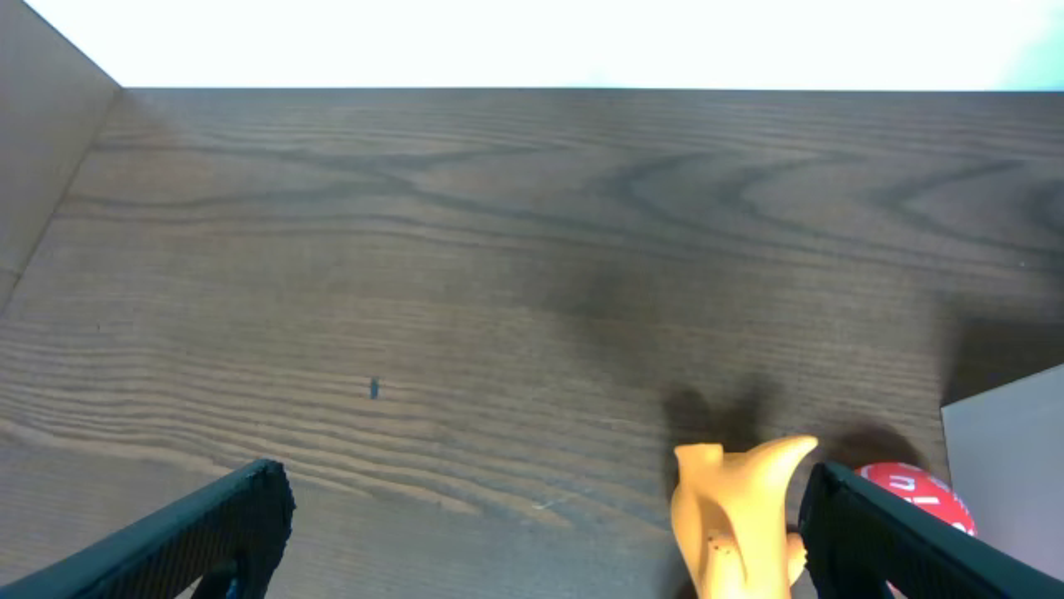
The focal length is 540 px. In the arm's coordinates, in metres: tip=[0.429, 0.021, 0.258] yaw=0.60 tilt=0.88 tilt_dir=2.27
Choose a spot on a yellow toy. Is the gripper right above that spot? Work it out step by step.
Yellow toy: at (743, 558)
Going straight down, the gripper lands at: (585, 526)
Gap right in the image ≈ 0.078 m
Gap up in the image ≈ -0.016 m
Image right, in the arm's axes = (cos(yaw), sin(yaw)) = (cos(0.60), sin(0.60)) = (0.825, 0.565)
Image up, in the arm's axes = (-sin(yaw), cos(yaw)) = (-0.565, 0.825)
Move = gap right × image right + gap up × image up = 0.078 × (0.825, 0.565) + (-0.016) × (-0.565, 0.825) = (0.073, 0.031) m
Goal = tip + move = (0.429, 0.021) + (0.073, 0.031) = (0.502, 0.052) m
Length of the move = √(0.073² + 0.031²) = 0.079 m
Lined up (within 0.02 m)? 0.079 ≥ 0.02, so no
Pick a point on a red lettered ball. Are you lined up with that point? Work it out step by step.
Red lettered ball: at (900, 476)
Going straight down, the gripper lands at: (585, 526)
Gap right in the image ≈ 0.163 m
Gap up in the image ≈ 0.022 m
Image right, in the arm's axes = (cos(yaw), sin(yaw)) = (cos(0.60), sin(0.60)) = (0.825, 0.565)
Image up, in the arm's axes = (-sin(yaw), cos(yaw)) = (-0.565, 0.825)
Move = gap right × image right + gap up × image up = 0.163 × (0.825, 0.565) + 0.022 × (-0.565, 0.825) = (0.122, 0.110) m
Goal = tip + move = (0.429, 0.021) + (0.122, 0.110) = (0.551, 0.131) m
Length of the move = √(0.122² + 0.110²) = 0.164 m
Lined up (within 0.02 m)? 0.164 ≥ 0.02, so no
